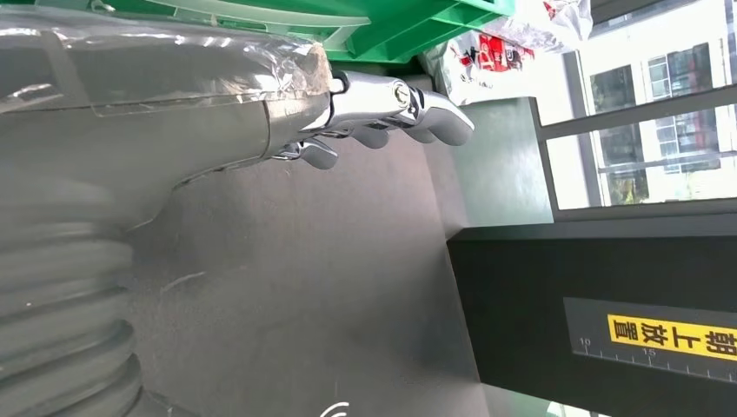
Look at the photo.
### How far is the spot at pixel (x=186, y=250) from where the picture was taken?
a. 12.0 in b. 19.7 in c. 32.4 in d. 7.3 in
d

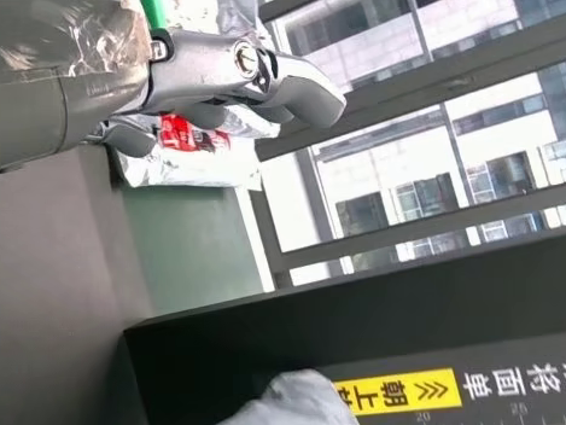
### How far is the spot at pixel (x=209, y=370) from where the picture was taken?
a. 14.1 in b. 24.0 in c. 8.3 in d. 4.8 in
a

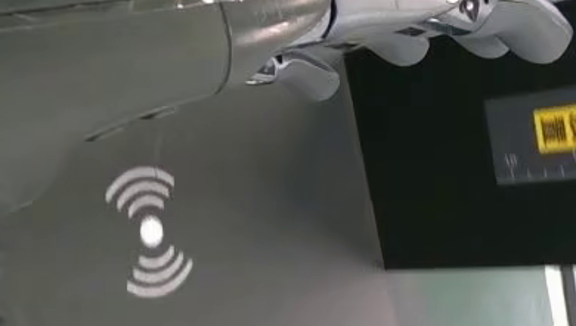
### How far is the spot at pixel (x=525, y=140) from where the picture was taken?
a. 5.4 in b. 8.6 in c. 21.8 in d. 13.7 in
d

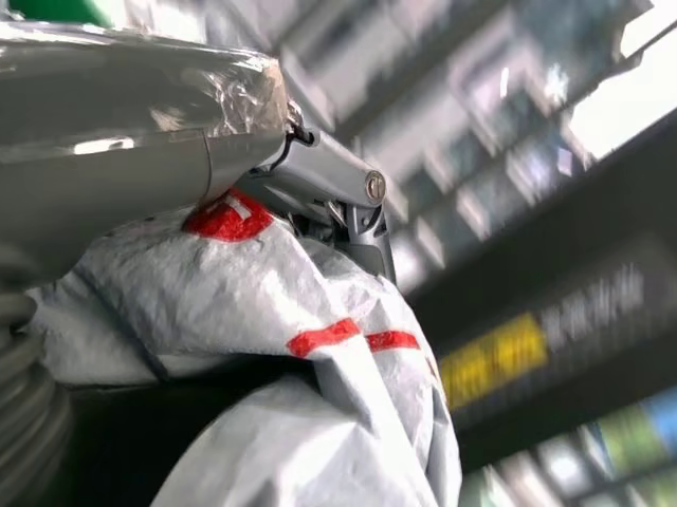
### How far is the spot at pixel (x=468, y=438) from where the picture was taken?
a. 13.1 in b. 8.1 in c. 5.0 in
a

